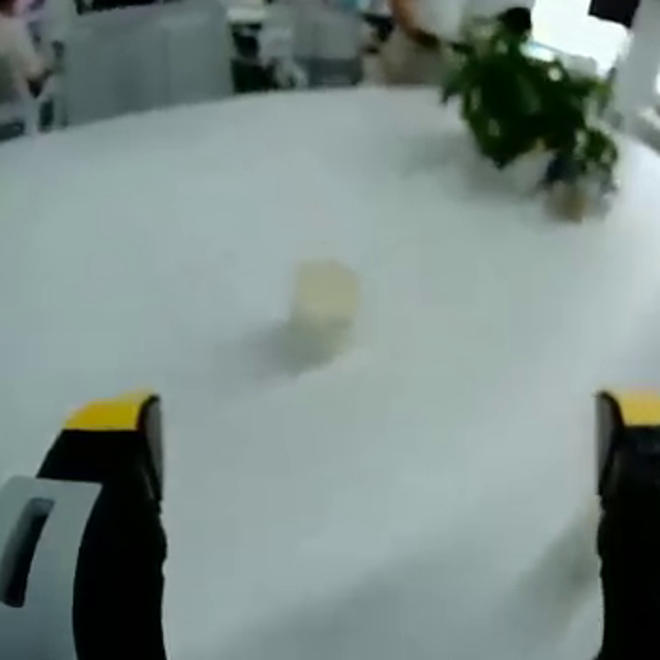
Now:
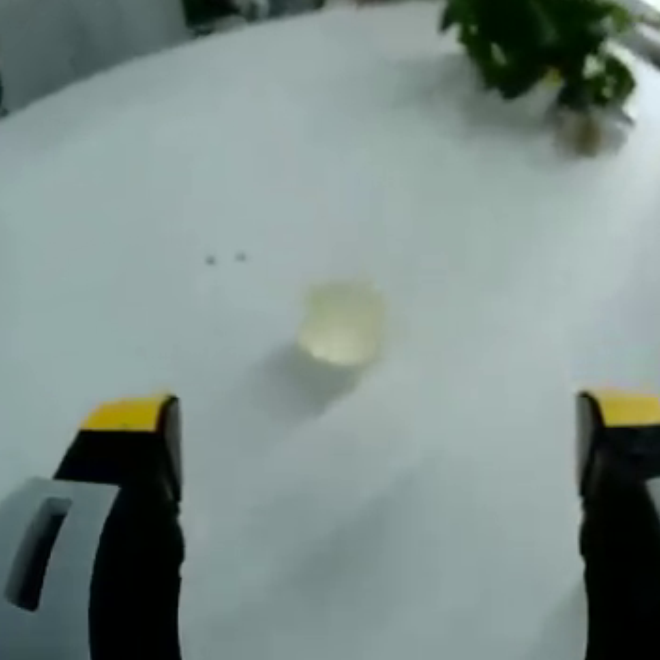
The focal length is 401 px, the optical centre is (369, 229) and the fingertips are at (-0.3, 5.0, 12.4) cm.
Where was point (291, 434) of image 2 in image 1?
[271, 398]
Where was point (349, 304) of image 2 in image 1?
[331, 287]
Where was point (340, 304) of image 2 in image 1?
[323, 286]
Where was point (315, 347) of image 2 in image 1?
[300, 328]
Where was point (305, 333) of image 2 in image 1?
[292, 316]
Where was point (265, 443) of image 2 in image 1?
[247, 403]
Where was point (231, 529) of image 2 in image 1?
[211, 487]
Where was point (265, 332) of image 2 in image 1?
[259, 323]
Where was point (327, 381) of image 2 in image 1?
[308, 362]
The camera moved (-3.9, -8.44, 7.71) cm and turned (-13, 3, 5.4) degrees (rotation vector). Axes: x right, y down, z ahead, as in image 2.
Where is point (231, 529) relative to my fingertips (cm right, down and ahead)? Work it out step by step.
Match in image 1: (211, 487)
Lens distortion: too large to triangulate
Depth ≈ 22.7 cm
Right of the camera ≈ -10.5 cm
Down from the camera ≈ 22.9 cm
Offset = (right, down, depth) - fingertips = (-10.5, 22.9, 22.7) - (-0.3, 5.0, 12.4) = (-10.2, 17.9, 10.3) cm
If I closed now, would that point be between the fingertips? no
